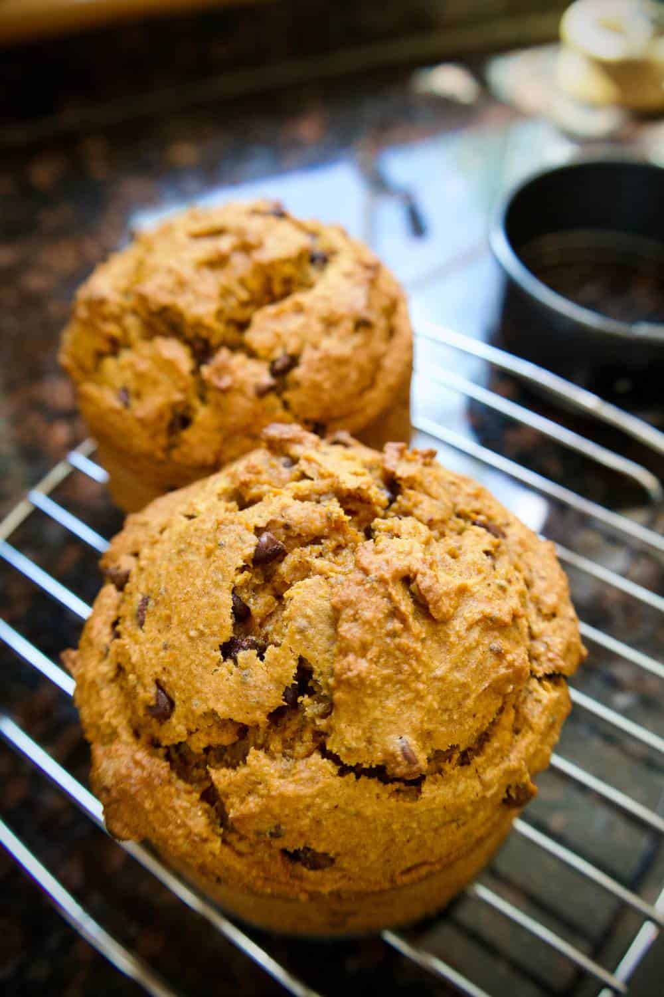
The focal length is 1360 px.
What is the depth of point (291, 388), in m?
0.328
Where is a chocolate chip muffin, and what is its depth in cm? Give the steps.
Location: (325, 680)
Edge pixels: (117, 835), (516, 520)
Size in the image = √((516 − 117)² + (835 − 520)²) = 508 px
Real size ≈ 10.4 cm
Depth = focal length × real size / size in the image = 1360 × 10.4 / 508 = 27.8 cm
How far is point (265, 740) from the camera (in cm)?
27.6
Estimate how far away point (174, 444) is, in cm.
33.4
